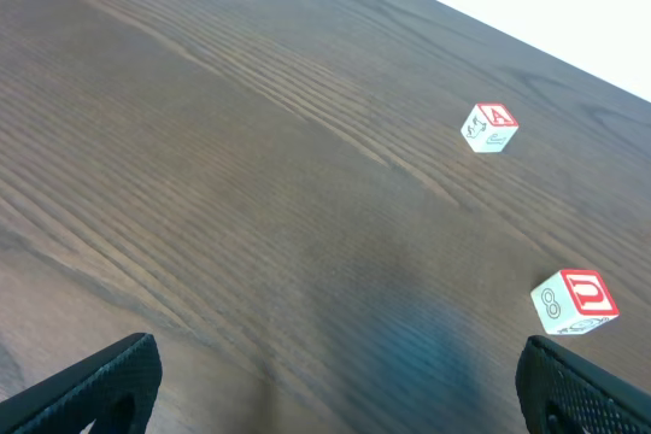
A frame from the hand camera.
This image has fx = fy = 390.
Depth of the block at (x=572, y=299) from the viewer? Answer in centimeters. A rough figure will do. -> Close to 23 centimeters.
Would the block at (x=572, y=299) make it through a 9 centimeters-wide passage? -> Yes.
